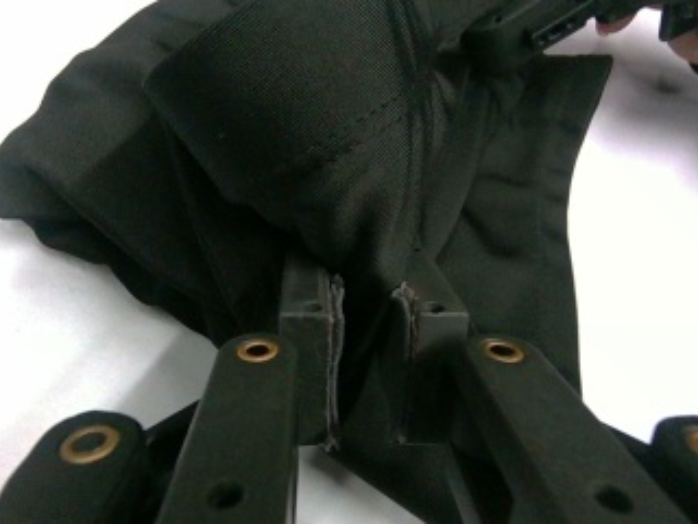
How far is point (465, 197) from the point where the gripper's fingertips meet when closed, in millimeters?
78

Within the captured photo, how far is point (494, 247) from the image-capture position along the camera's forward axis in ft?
0.544

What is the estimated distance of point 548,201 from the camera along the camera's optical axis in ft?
0.593

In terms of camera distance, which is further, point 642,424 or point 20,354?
point 642,424

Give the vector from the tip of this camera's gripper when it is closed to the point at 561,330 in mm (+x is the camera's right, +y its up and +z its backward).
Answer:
(66, -14, -38)

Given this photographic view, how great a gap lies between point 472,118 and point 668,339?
106 millimetres

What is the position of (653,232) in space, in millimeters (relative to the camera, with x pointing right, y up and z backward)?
(124, 12, -205)

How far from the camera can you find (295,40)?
7.4cm

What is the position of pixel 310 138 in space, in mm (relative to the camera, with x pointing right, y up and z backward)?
(-7, 21, -79)

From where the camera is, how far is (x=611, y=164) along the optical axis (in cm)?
21.8

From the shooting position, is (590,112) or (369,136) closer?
(369,136)

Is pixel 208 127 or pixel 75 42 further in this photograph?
pixel 75 42

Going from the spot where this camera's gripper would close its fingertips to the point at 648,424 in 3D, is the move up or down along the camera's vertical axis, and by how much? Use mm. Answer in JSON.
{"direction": "down", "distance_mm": 44}

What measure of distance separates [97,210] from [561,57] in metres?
0.210

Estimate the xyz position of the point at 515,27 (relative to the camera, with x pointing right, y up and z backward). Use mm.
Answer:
(59, 84, -174)

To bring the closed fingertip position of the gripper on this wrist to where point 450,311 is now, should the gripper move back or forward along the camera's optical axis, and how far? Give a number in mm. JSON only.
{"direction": "back", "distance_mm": 36}

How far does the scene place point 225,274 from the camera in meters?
0.096

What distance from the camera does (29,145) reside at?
0.092 m

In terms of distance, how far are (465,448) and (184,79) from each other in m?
0.073

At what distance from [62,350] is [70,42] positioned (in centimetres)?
10.5

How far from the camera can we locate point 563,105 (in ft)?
0.676

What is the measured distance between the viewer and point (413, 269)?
0.304ft

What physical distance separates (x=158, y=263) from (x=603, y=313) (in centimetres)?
15.1

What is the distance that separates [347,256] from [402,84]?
1.26 inches

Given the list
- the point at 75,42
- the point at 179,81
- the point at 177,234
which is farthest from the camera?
the point at 75,42

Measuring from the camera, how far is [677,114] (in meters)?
0.258

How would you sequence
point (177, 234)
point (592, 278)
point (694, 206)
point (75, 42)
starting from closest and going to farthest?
point (177, 234) < point (75, 42) < point (592, 278) < point (694, 206)
